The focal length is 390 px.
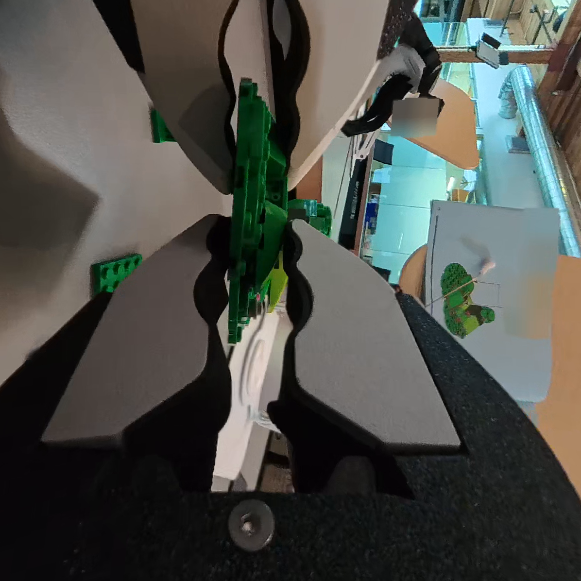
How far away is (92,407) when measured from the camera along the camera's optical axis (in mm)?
66

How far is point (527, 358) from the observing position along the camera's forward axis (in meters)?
0.408

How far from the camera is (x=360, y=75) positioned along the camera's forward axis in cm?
11.0

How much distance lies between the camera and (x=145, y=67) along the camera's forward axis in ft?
0.314

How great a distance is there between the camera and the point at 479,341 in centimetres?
40.1

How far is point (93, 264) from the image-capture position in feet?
0.503

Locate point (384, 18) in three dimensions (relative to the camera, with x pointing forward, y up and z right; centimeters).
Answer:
(9.9, 7.2, 2.4)

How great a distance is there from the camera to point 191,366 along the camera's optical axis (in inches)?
2.93

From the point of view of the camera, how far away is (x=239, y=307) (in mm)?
117

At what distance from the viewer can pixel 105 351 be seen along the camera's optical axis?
7.6 centimetres

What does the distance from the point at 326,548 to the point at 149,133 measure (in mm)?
177

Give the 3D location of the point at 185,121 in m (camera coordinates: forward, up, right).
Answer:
(0.110, 0.051, -0.032)

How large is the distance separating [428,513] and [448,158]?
0.892 metres

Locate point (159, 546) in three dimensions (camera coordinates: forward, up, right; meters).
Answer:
(0.049, -0.030, -0.016)
